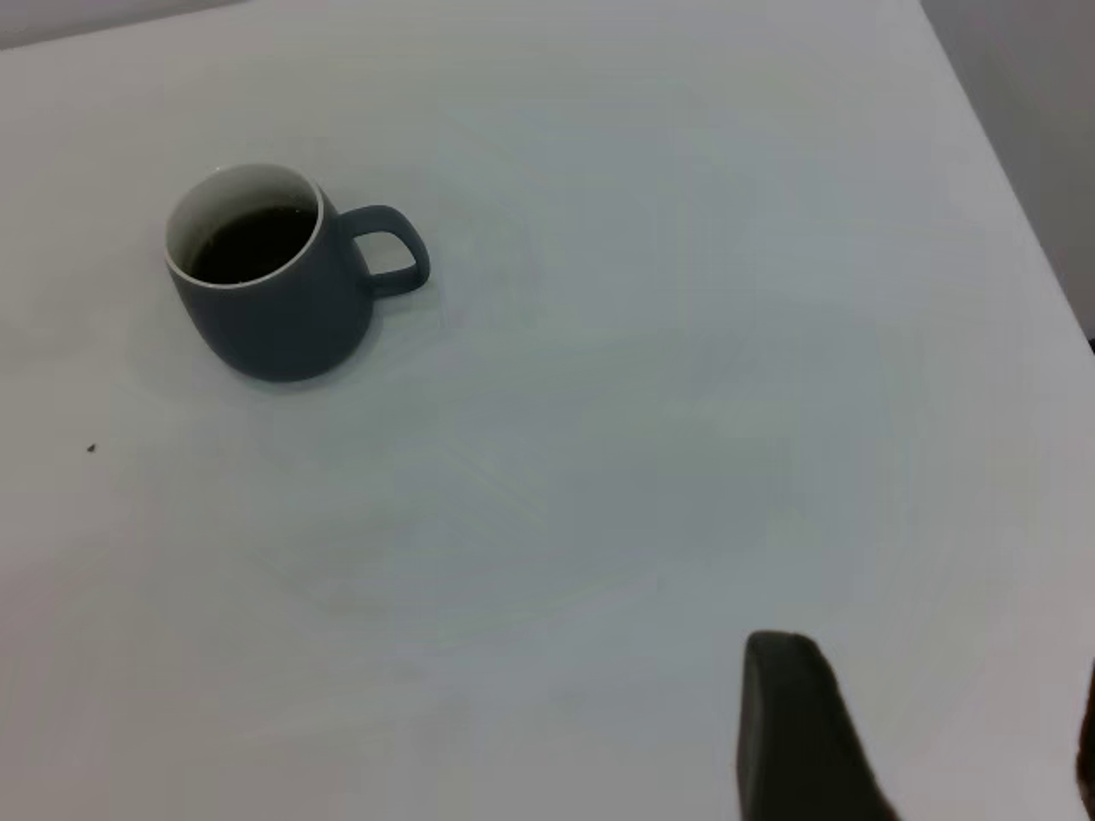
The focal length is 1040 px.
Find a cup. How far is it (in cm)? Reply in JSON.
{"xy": [286, 324], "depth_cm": 51.9}
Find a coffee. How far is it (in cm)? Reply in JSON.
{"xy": [257, 243], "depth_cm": 57.5}
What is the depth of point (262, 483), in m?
0.521
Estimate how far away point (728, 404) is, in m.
0.520
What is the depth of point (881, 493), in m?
0.493
